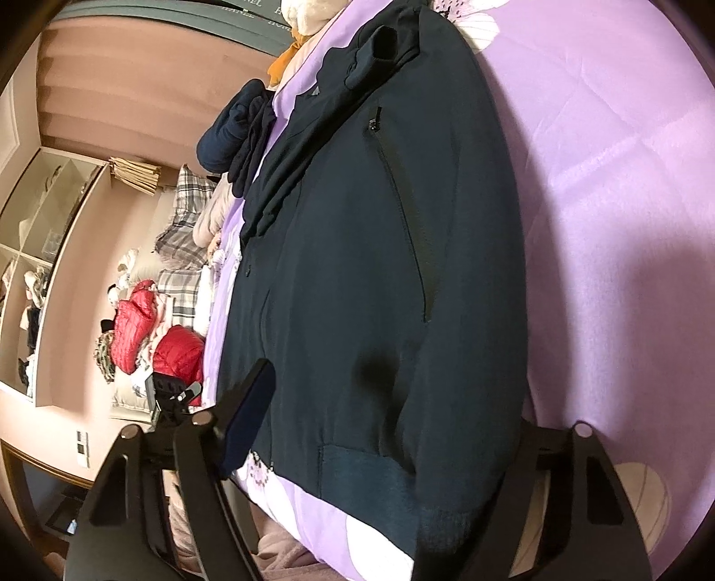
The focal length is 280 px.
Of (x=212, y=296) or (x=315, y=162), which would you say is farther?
(x=212, y=296)

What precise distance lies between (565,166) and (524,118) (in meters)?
0.04

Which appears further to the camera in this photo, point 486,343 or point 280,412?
point 280,412

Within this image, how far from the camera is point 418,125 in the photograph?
146 millimetres

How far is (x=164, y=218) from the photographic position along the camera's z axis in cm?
137.9

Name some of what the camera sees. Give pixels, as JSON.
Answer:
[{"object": "collar", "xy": [380, 49]}]

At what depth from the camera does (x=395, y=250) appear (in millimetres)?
139

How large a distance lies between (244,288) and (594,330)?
461 mm

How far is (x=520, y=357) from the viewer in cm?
6.3

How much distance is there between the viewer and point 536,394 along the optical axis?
0.07m

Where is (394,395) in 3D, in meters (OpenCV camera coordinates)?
(0.016, 0.046, 0.117)

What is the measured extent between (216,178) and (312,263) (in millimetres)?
1727

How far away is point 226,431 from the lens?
0.238 ft

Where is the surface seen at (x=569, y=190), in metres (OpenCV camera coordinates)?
(0.080, -0.038, 0.077)

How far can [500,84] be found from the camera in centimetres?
10.8

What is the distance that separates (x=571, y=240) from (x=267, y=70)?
1.51 metres

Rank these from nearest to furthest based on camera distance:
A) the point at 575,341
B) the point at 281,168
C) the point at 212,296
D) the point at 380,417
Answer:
1. the point at 575,341
2. the point at 380,417
3. the point at 281,168
4. the point at 212,296

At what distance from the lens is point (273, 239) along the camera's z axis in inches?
13.67
